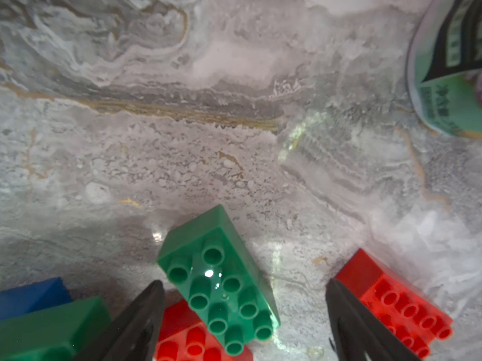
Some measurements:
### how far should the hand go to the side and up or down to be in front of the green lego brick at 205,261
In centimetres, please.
1.6 cm left and 2.3 cm up, roughly.

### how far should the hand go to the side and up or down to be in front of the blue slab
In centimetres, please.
10.5 cm left and 0.3 cm down, roughly.

